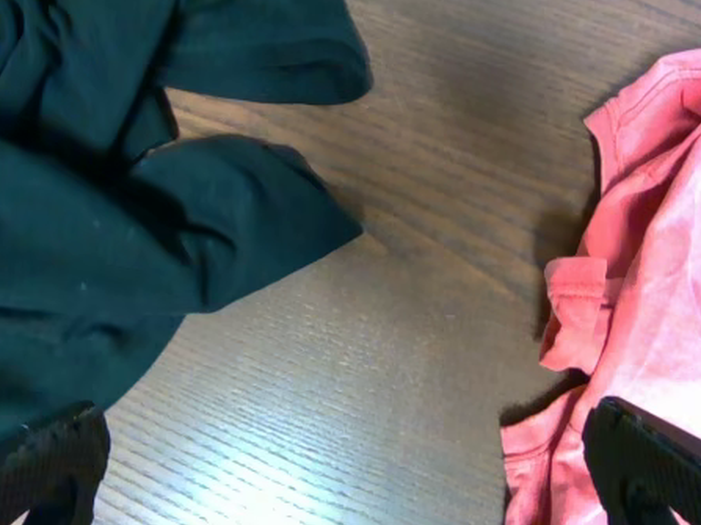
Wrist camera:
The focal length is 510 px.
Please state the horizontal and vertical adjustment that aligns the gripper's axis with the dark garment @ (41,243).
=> 14.6 cm to the left and 3.3 cm down
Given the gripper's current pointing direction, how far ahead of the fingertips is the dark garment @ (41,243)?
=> 14.7 cm
